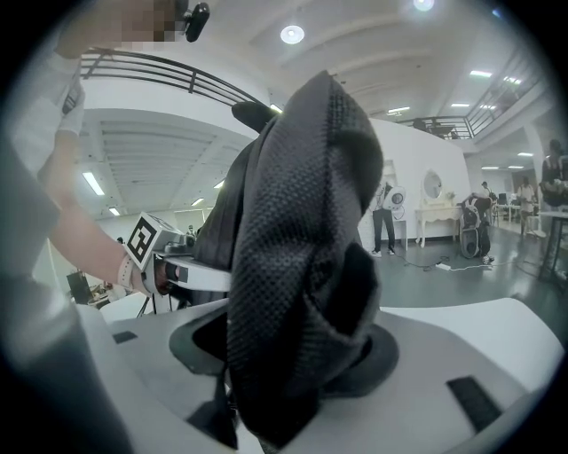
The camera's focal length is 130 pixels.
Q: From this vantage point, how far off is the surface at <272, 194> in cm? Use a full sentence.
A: The surface at <272, 194> has a depth from the camera of 7.6 cm.
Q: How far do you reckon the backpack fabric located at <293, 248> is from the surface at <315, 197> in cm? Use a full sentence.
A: In the real scene, the backpack fabric located at <293, 248> and the surface at <315, 197> are separated by 3.3 cm, point to point.
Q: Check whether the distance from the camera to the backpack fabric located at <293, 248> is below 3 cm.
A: no
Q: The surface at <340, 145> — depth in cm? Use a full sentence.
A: The camera sees the surface at <340, 145> at a depth of 7.6 cm.
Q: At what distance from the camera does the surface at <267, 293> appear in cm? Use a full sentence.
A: From the lens, the surface at <267, 293> is about 7.1 cm away.
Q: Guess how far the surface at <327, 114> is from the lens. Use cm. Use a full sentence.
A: The photo places the surface at <327, 114> at a depth of 7.3 cm.
